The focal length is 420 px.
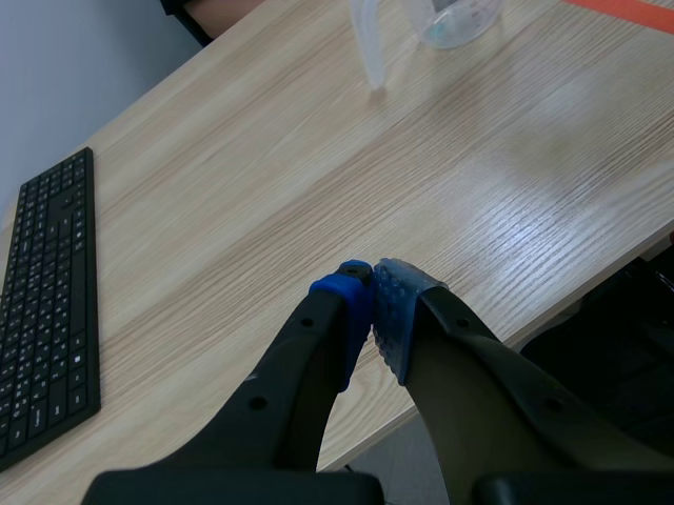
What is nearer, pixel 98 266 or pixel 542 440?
pixel 542 440

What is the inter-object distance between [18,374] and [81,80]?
1.870 ft

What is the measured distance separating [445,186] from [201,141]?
306 millimetres

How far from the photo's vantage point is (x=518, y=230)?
25.7 cm

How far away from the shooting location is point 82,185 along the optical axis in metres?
0.525

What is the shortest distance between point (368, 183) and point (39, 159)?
60.9 centimetres

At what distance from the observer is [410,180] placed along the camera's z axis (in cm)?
31.5

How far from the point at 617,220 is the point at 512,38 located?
19.8cm

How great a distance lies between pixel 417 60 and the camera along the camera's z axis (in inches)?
15.06

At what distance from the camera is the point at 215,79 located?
1.768 ft

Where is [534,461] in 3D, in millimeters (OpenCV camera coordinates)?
(29, 30, 62)

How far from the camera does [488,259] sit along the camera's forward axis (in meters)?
0.256

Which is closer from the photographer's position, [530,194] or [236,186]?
[530,194]

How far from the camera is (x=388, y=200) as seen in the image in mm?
314

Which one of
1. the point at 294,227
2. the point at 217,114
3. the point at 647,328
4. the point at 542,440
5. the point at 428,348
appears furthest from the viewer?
the point at 217,114

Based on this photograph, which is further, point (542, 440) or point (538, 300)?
point (538, 300)

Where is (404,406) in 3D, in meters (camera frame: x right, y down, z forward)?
(0.036, 0.082, 0.233)

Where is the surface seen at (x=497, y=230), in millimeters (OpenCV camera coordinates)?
(100, -19, 263)

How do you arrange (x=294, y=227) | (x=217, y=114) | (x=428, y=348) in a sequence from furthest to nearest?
1. (x=217, y=114)
2. (x=294, y=227)
3. (x=428, y=348)

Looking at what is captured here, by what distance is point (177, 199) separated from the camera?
434 mm

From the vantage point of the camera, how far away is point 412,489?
0.881 metres

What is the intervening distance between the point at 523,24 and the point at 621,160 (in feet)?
0.554

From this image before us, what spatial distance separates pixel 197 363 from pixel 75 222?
29.1 centimetres
